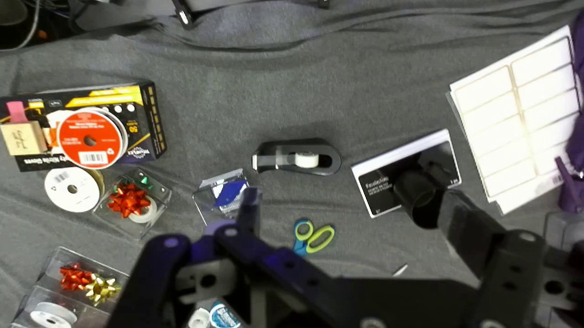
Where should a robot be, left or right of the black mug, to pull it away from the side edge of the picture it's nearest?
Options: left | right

left

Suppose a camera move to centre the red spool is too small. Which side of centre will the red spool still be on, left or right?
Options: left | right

left

